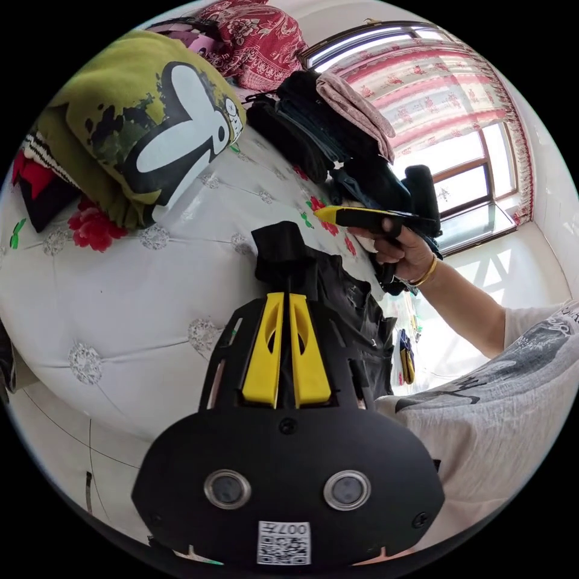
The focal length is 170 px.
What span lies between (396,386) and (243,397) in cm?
84.0

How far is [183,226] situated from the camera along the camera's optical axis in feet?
0.555

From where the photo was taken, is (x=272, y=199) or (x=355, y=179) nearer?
(x=272, y=199)

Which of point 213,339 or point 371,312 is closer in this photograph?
point 213,339

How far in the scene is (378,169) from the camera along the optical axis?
1.439ft

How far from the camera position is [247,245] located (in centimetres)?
23.8

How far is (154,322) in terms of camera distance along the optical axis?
4.76 inches

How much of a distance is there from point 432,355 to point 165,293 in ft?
7.605

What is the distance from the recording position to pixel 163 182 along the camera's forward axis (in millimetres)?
88

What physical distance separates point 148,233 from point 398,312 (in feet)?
4.122

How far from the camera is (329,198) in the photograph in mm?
599

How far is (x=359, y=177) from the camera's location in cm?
48.8

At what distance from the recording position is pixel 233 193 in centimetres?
24.3

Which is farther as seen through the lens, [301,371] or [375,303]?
[375,303]

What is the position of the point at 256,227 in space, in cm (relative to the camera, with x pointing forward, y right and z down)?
(26.1, -5.8, -10.9)

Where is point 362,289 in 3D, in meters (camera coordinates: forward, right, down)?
(0.500, 0.218, -0.011)

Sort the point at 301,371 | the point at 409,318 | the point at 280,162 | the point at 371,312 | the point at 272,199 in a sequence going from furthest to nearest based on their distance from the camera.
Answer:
the point at 409,318 → the point at 371,312 → the point at 280,162 → the point at 272,199 → the point at 301,371

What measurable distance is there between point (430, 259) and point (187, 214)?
0.353m

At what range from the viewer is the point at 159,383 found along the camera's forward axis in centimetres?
10.7

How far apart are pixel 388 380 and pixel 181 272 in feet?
2.045

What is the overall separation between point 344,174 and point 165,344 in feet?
2.215

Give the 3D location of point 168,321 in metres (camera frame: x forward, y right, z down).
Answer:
(0.132, -0.115, 0.026)

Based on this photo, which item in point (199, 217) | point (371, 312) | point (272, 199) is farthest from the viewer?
point (371, 312)
